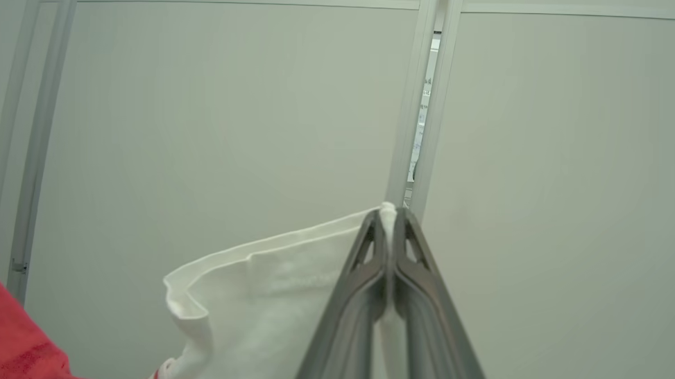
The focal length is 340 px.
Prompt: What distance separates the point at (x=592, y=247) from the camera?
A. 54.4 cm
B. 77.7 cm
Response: A

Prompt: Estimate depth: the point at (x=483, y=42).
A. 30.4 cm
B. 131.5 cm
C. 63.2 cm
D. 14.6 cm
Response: C

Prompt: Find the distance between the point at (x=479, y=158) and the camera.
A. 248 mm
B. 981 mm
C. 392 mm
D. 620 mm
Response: D

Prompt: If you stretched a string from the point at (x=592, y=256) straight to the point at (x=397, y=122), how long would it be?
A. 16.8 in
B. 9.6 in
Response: A

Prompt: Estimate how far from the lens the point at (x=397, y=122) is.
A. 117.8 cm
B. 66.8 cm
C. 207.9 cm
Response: B

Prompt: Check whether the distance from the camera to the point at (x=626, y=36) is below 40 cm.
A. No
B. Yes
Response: A

